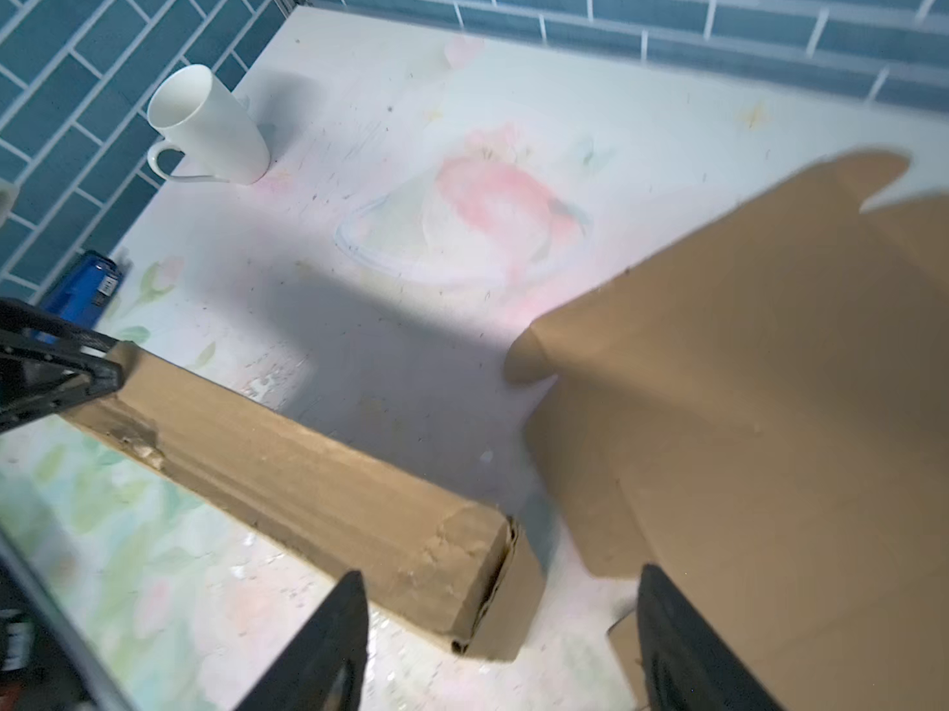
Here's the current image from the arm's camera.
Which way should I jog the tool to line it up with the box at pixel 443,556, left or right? Left.
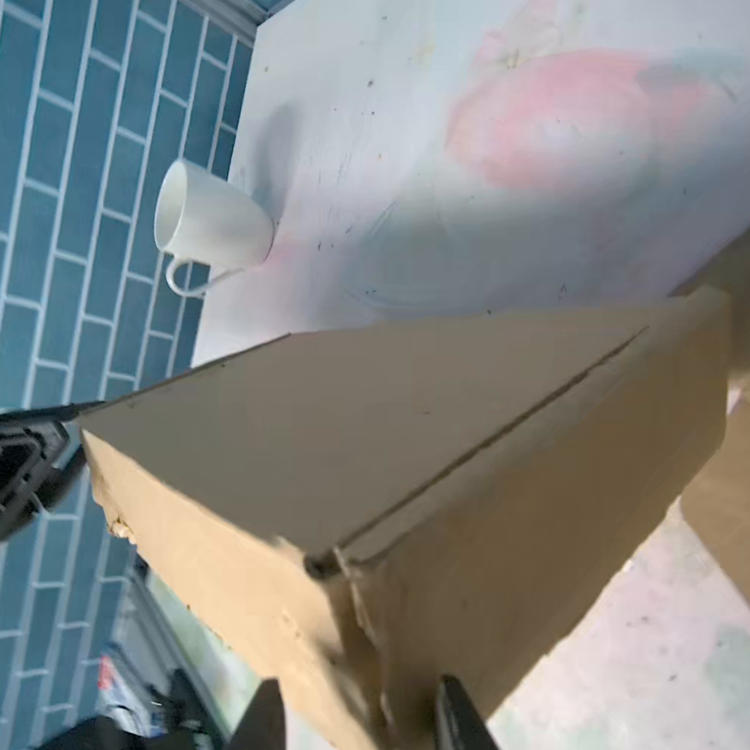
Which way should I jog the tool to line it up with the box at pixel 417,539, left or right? Right.
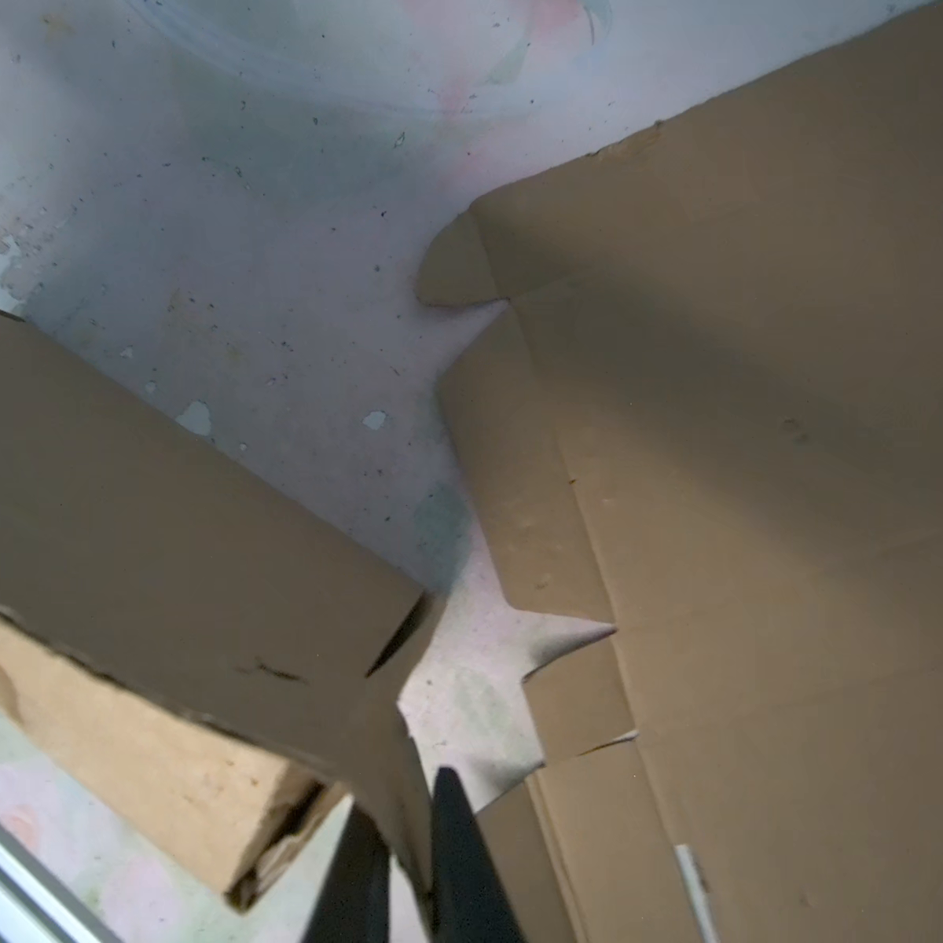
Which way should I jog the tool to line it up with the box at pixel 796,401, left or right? Right.
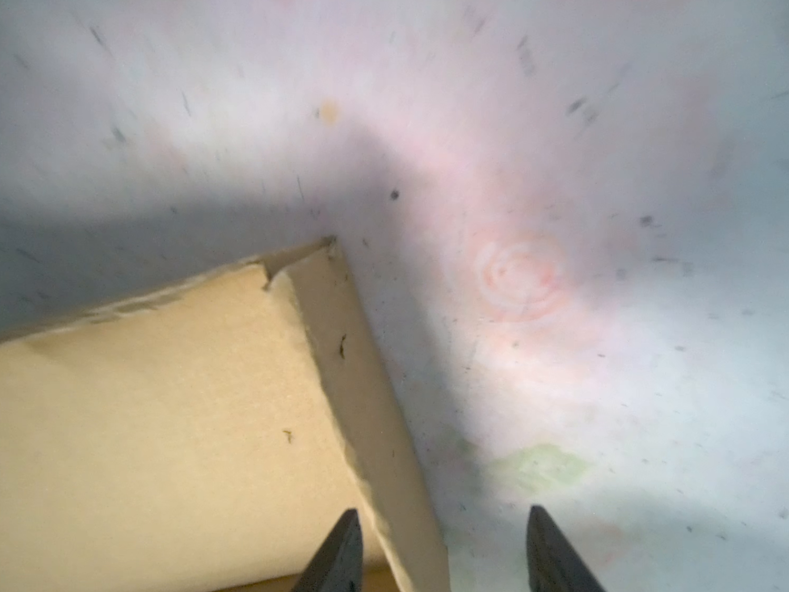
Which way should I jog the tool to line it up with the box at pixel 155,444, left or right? Left.
